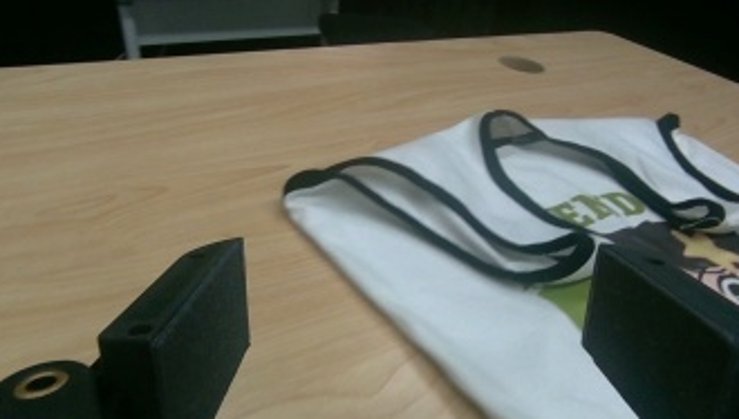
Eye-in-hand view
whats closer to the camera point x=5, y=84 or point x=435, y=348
point x=435, y=348
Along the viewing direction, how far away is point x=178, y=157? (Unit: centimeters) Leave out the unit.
29
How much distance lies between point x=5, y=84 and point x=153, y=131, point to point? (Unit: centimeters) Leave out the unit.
12
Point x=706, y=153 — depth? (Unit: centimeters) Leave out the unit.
38
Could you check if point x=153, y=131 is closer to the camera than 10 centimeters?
no
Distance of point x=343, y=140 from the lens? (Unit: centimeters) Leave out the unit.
34
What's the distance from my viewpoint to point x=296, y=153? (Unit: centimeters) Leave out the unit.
32
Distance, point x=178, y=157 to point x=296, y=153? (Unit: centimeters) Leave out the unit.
7
